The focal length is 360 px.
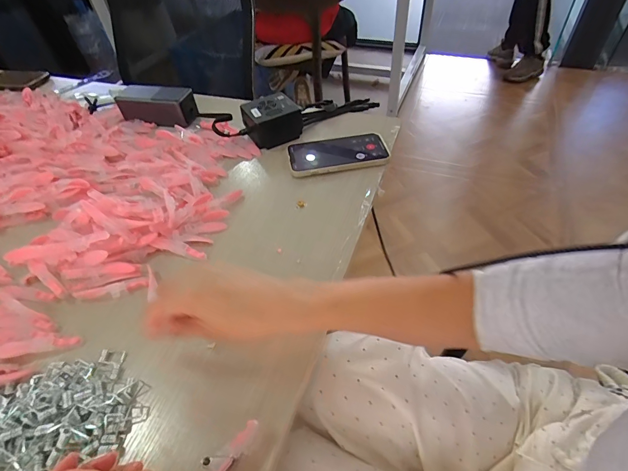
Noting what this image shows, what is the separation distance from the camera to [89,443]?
28.9 cm

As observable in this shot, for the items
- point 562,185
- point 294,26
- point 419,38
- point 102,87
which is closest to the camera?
point 102,87

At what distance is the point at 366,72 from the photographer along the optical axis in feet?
7.18

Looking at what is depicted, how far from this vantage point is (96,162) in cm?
54.4

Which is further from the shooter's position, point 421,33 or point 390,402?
point 421,33

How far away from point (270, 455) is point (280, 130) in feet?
1.38

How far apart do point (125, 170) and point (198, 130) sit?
0.14 metres

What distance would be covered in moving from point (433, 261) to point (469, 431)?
973mm

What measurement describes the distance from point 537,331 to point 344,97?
1945mm

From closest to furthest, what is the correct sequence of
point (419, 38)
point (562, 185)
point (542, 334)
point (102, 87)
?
point (542, 334), point (102, 87), point (562, 185), point (419, 38)

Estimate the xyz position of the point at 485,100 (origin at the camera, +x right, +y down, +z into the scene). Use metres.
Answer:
(0.970, -0.766, 2.023)

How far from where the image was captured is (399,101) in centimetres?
202.5

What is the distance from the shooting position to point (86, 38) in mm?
2158

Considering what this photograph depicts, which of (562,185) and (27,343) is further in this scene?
(562,185)

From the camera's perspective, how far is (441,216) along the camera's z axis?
1.44 metres

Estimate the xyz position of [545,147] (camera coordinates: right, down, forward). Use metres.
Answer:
(1.118, -0.423, 1.724)

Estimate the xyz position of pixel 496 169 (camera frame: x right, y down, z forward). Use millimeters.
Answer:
(834, -302, 1626)

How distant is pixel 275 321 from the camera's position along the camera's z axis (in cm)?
27.9

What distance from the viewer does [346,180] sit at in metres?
0.50

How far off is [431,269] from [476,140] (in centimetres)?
88.7

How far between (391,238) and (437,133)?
2.630 ft

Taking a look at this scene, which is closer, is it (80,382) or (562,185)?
(80,382)

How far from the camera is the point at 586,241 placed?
4.393 feet
